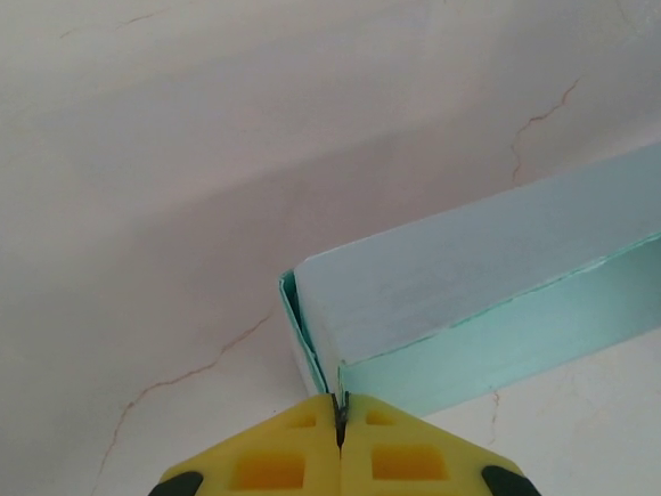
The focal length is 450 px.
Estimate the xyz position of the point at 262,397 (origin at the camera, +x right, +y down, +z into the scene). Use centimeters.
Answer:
(-2.9, 6.4, 19.2)

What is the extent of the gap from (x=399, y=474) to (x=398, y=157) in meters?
0.194

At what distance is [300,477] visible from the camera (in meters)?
0.069

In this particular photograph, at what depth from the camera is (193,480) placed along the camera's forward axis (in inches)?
2.39

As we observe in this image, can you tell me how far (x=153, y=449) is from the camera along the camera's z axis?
0.597ft

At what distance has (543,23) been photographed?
0.951 ft

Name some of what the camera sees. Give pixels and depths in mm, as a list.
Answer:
- paper box [483,268]: 97 mm

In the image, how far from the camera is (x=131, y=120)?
0.247 meters

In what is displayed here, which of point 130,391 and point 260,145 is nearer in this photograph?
point 130,391

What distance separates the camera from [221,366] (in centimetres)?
19.6

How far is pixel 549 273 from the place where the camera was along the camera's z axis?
9.4 centimetres

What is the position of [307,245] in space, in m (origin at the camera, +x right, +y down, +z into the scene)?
(-0.011, -0.001, 0.221)

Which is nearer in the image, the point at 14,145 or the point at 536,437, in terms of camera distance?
the point at 536,437

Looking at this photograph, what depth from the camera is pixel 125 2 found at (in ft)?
0.929

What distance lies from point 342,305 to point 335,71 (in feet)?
0.686

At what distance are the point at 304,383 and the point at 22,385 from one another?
121mm

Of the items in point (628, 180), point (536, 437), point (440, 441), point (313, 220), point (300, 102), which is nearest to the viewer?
point (440, 441)

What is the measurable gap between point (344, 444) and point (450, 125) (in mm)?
219
